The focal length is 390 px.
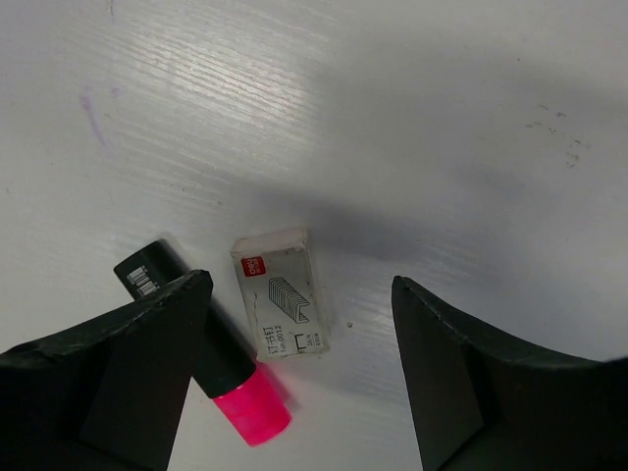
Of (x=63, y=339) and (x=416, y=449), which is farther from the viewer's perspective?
(x=416, y=449)

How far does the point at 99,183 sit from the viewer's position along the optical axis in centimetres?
15.9

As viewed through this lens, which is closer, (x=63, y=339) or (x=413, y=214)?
(x=63, y=339)

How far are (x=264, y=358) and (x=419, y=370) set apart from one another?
0.078 m

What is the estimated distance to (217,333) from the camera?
16.7 cm

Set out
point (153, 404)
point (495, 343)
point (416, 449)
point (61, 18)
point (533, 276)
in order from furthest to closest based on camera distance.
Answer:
point (416, 449) → point (533, 276) → point (61, 18) → point (153, 404) → point (495, 343)

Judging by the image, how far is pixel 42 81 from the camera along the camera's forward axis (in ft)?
0.484

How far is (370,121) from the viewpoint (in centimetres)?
14.6

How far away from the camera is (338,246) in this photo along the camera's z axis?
0.534 ft

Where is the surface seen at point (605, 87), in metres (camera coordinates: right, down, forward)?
(0.106, -0.055, 0.138)

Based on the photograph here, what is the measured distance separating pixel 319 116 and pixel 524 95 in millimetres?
76

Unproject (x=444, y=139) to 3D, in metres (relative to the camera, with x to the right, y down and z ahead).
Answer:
(0.050, -0.038, 0.147)

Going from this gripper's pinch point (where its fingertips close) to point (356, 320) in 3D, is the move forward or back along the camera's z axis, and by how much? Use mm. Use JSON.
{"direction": "forward", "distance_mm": 24}

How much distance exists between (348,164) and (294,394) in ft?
0.374

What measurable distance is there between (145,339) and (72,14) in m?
0.125

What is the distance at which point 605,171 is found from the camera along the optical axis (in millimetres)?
148

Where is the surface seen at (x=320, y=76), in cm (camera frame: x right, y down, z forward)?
(0.2, -6.0, 14.2)

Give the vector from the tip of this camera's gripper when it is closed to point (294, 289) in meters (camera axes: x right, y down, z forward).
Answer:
(-0.002, 0.004, 0.004)

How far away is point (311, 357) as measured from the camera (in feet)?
0.594

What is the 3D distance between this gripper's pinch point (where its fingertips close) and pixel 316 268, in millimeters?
19

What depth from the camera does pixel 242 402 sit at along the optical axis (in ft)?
0.562

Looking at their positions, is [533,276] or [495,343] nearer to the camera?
[495,343]

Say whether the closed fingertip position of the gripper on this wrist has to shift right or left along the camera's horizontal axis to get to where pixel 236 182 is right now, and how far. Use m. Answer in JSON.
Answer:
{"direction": "left", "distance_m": 0.025}

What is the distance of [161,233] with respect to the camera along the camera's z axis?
0.165m

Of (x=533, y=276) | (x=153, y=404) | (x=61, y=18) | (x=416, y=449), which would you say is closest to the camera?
(x=153, y=404)

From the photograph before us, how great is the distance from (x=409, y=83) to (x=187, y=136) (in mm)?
87

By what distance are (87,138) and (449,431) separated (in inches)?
6.38
